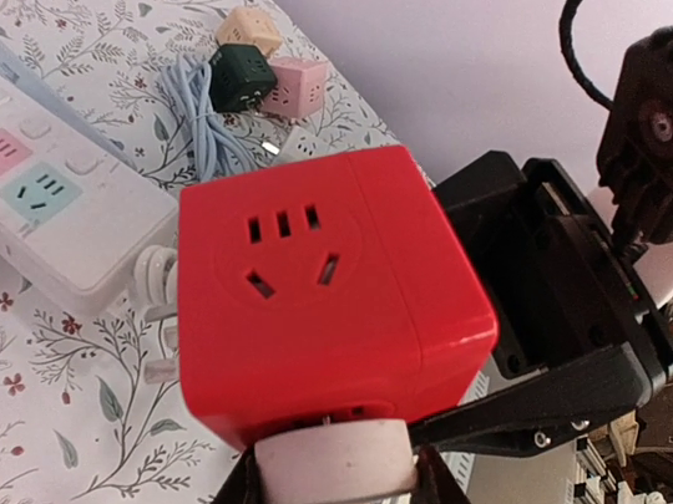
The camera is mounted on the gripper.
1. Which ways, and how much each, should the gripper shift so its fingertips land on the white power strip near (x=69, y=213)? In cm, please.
13.0 to the left / 2.9 up / 10.5 forward
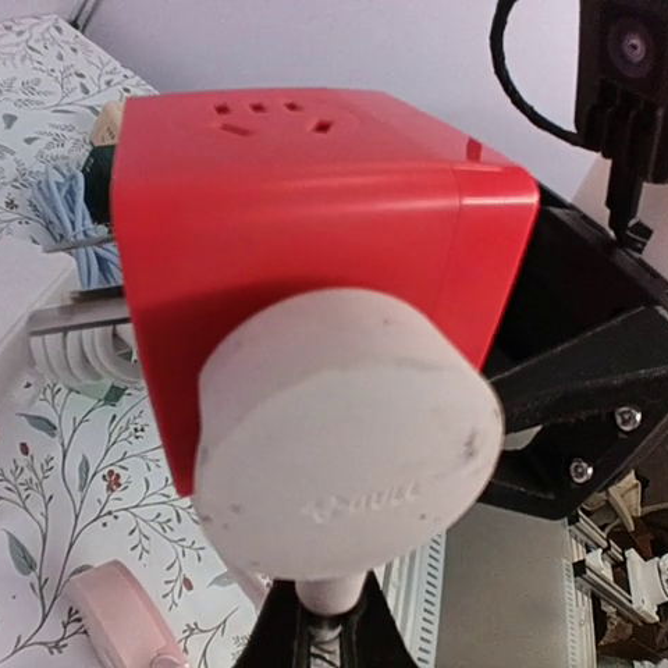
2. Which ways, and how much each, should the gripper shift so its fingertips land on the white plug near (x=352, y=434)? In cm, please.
0.3 to the right / 5.8 up / 2.5 back
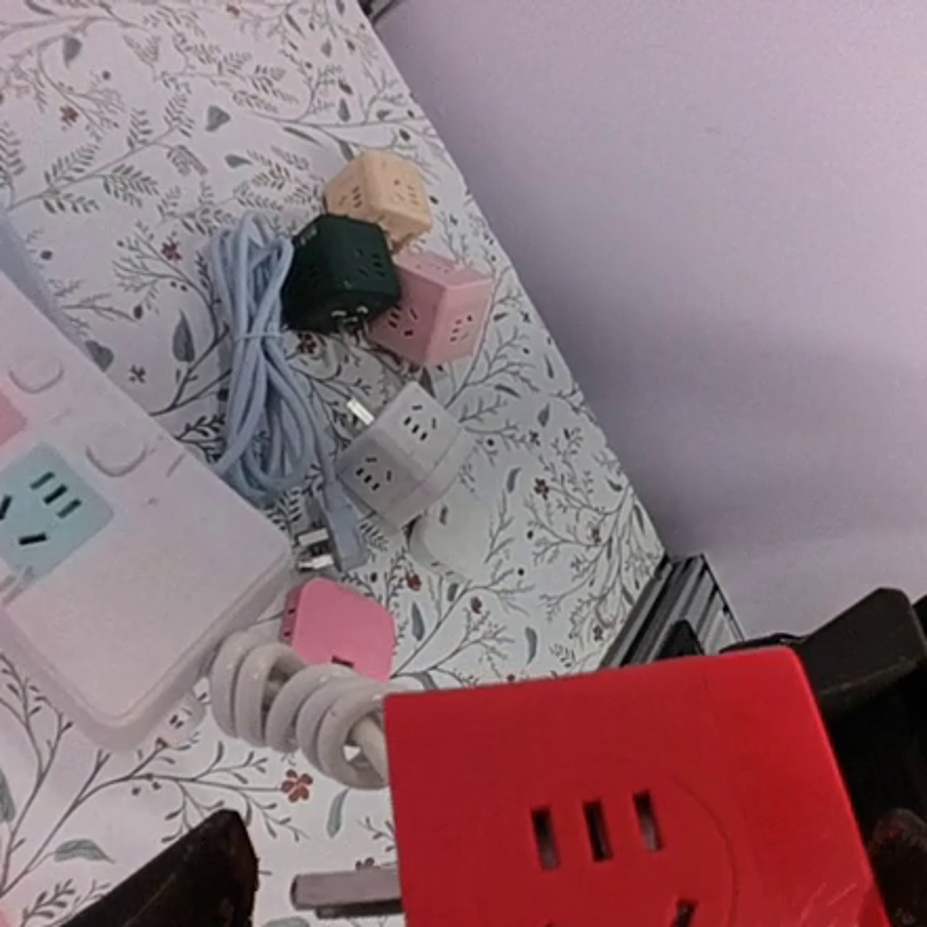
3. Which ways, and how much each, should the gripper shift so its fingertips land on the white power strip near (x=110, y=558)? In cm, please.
11.8 to the left / 0.3 up / 7.8 forward
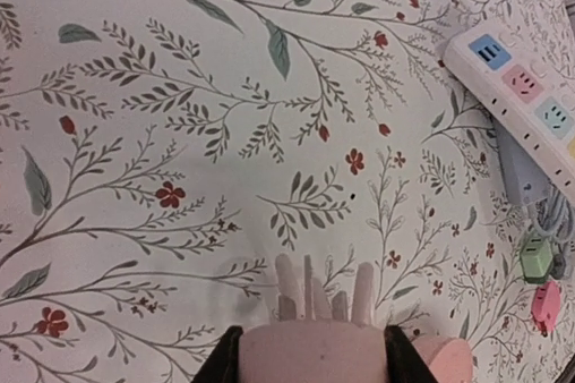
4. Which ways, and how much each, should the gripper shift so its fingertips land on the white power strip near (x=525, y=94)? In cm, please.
18.9 to the right / 0.0 up / 23.6 forward
